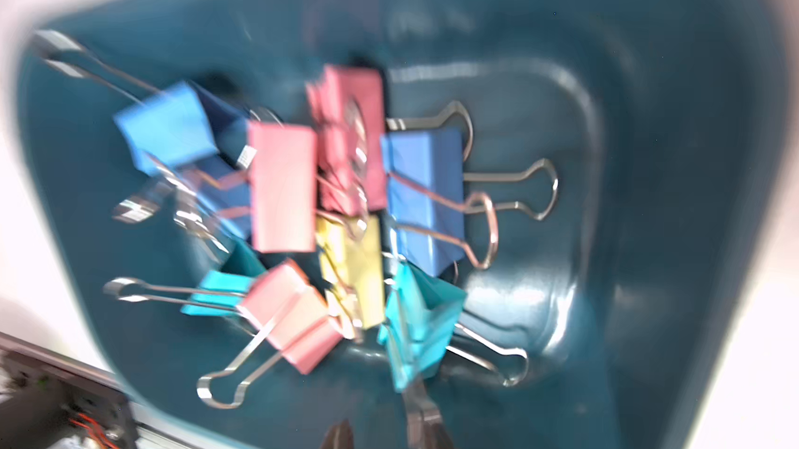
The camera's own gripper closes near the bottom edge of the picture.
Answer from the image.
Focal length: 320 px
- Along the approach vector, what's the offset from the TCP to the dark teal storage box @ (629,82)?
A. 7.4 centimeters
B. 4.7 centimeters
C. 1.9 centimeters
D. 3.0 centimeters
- B
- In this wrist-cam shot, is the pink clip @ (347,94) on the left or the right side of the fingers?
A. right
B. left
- B
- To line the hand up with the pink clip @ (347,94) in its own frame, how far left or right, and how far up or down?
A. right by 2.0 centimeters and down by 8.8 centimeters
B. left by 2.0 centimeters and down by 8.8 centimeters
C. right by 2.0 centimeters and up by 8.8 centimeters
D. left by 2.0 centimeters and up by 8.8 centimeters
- D
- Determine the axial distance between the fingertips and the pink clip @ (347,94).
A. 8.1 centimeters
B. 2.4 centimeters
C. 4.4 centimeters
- A
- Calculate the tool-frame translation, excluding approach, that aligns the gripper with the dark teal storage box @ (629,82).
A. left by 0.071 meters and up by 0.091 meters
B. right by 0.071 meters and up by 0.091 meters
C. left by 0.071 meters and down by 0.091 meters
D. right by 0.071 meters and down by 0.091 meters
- B
